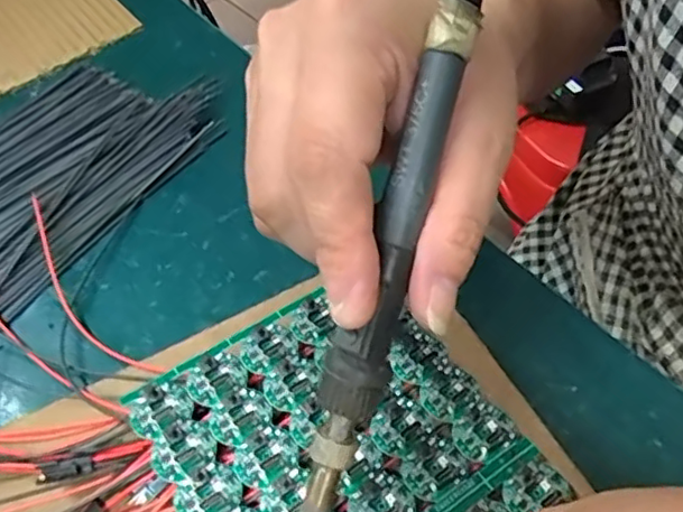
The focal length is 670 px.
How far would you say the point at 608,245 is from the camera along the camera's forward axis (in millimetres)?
361

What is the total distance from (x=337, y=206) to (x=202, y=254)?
158 millimetres

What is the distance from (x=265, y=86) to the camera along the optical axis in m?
0.193

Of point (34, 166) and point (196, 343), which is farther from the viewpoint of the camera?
point (34, 166)

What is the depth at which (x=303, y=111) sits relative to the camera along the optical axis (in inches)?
7.09

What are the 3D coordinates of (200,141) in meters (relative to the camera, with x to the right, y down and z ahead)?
(-0.073, -0.060, 0.360)

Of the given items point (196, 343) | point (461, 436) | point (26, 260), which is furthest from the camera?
point (26, 260)

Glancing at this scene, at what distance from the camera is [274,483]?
0.746ft

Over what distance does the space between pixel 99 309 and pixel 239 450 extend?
109 millimetres

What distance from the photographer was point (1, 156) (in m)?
0.363

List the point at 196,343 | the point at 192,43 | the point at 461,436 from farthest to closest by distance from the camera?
1. the point at 192,43
2. the point at 196,343
3. the point at 461,436

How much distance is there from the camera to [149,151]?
13.89 inches

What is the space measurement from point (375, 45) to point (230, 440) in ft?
0.470

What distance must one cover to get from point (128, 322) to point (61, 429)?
5.2 centimetres

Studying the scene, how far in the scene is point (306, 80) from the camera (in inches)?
7.09

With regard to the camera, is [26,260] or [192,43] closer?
[26,260]

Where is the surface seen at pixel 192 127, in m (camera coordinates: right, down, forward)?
(-0.077, -0.068, 0.362)

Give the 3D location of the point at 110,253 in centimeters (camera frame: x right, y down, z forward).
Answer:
(-10.8, -0.1, 32.5)

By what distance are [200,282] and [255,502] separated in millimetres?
113

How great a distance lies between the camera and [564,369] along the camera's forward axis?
0.256 m

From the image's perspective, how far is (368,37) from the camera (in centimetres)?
17.4

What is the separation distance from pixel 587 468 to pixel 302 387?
0.106 meters

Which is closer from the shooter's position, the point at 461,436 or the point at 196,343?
the point at 461,436
